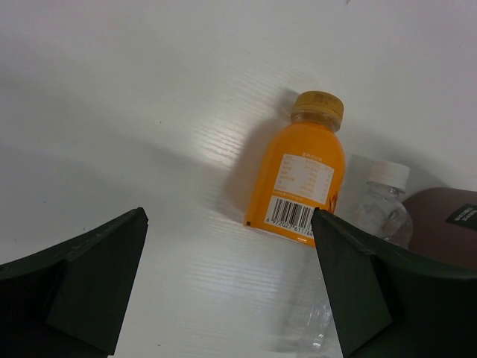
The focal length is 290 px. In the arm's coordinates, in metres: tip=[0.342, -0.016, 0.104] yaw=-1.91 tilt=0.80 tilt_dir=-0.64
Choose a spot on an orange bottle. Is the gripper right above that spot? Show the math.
Orange bottle: pixel (302, 171)
Spot straight below the gripper: (197, 188)
Gap right in the picture ≈ 0.063 m
Gap up in the picture ≈ 0.017 m
Picture right, in the arm's axes = (cos(yaw), sin(yaw)) = (cos(-1.91), sin(-1.91)) = (-0.333, -0.943)
Picture up, in the arm's axes = (-sin(yaw), cos(yaw)) = (0.943, -0.333)
Move = gap right * picture right + gap up * picture up = 0.063 * (-0.333, -0.943) + 0.017 * (0.943, -0.333) = (-0.005, -0.065) m
Target = tip + move = (0.342, -0.016) + (-0.005, -0.065) = (0.337, -0.081) m
Length of the move = sqrt((-0.005)^2 + (-0.065)^2) = 0.065 m
Lined up (within 0.02 m)? 0.065 >= 0.02, so no
